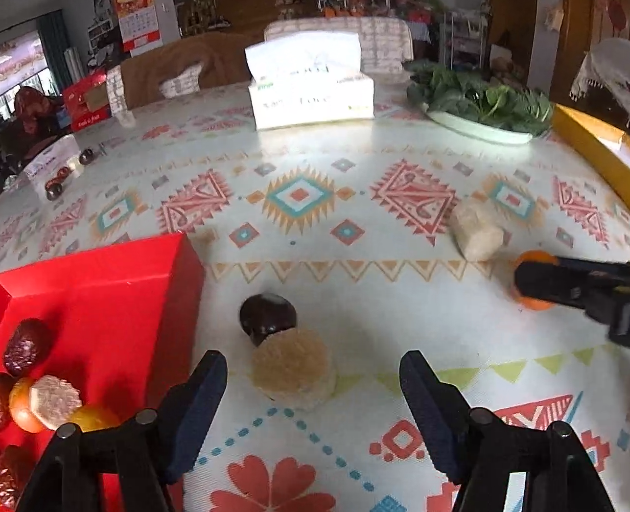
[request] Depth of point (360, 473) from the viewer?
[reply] Approx. 10.2 centimeters.
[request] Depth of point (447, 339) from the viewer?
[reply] Approx. 14.2 centimeters.
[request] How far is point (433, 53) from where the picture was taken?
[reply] Approx. 292.7 centimeters.
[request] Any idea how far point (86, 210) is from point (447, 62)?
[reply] Approx. 403.4 centimeters.
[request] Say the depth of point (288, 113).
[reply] Approx. 31.4 centimeters.
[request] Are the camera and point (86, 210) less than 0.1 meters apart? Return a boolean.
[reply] False
